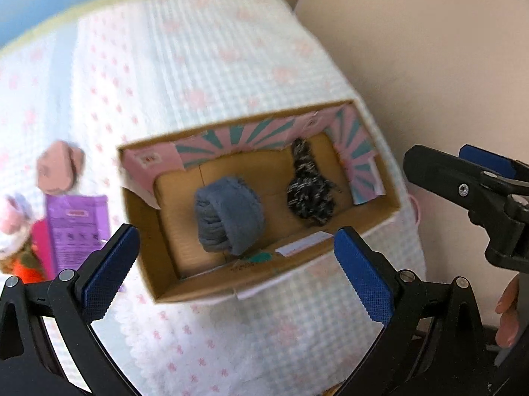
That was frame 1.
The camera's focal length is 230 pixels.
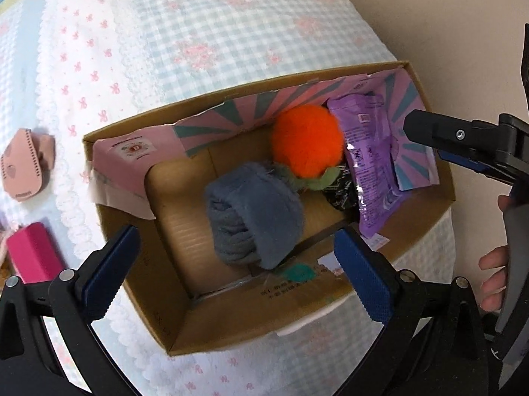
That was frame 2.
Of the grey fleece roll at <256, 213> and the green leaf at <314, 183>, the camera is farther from the green leaf.
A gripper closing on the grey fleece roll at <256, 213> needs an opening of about 7 cm.
